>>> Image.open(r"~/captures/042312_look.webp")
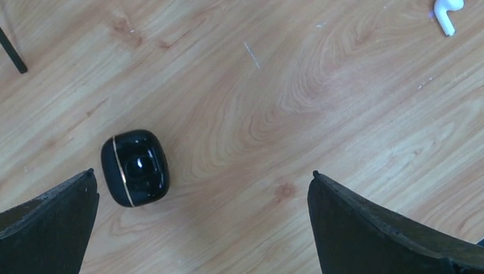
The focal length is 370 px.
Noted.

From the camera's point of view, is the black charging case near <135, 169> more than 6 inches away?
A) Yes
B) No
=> A
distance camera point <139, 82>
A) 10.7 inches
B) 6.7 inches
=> A
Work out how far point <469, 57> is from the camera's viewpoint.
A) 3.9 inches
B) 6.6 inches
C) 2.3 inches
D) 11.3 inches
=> D
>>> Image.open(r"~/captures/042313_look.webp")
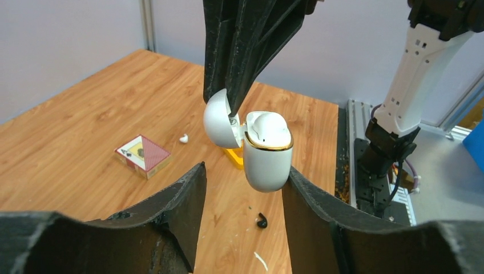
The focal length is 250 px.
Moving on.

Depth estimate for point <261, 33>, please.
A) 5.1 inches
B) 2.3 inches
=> A
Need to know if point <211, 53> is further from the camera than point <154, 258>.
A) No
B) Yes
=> B
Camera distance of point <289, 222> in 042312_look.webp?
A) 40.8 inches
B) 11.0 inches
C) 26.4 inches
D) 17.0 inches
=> B
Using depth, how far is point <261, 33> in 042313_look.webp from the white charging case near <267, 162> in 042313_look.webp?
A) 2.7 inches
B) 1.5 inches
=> A
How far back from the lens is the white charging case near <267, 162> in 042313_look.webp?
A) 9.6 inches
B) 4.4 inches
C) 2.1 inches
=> B
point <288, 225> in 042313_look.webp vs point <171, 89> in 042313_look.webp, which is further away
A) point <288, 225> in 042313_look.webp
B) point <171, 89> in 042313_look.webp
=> B
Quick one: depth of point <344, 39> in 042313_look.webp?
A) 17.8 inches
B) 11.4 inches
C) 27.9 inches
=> C
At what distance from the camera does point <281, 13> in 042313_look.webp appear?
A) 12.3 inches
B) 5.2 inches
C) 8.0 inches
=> B
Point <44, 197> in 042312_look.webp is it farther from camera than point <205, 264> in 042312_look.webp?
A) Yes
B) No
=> B
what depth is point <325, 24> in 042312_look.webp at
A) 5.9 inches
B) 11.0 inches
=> B
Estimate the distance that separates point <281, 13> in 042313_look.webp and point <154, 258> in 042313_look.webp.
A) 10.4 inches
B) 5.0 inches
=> B
